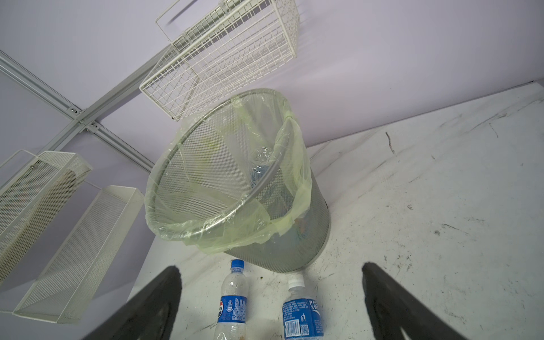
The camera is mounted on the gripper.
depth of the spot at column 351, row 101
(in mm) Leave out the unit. 493
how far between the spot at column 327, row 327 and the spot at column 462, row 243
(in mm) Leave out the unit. 259
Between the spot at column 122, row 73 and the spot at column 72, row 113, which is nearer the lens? spot at column 122, row 73
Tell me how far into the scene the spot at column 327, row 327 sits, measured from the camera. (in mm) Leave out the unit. 332
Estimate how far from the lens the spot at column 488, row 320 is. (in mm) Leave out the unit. 255
